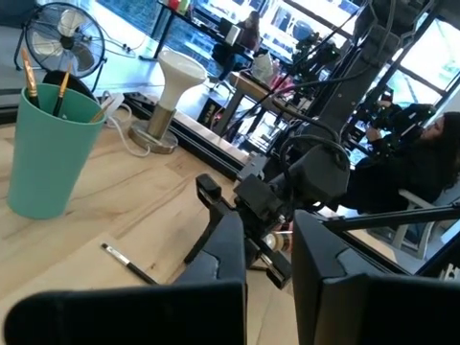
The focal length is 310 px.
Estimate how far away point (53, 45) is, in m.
2.38
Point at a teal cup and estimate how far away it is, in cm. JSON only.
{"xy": [54, 139], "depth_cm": 28.7}
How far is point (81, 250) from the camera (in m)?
0.33
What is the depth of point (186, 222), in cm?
46.4
